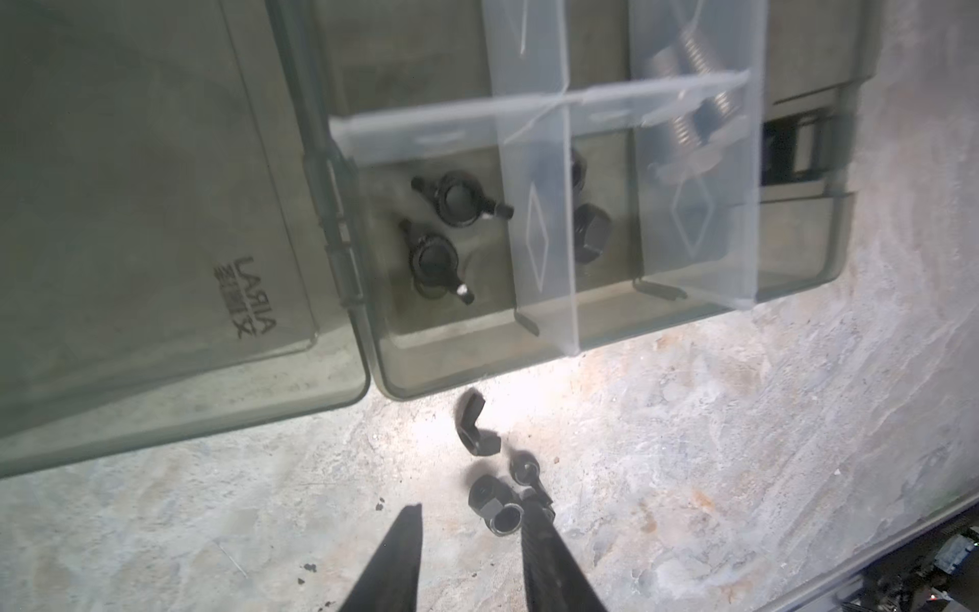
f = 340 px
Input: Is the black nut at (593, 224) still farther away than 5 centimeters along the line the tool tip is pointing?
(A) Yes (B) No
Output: (A) Yes
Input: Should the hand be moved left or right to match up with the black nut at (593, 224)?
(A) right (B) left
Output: (A) right
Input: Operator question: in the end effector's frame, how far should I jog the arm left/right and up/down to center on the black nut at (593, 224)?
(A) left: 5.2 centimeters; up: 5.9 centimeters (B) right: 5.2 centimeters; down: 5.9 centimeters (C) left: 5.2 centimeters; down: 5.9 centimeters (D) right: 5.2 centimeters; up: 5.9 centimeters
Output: (D) right: 5.2 centimeters; up: 5.9 centimeters
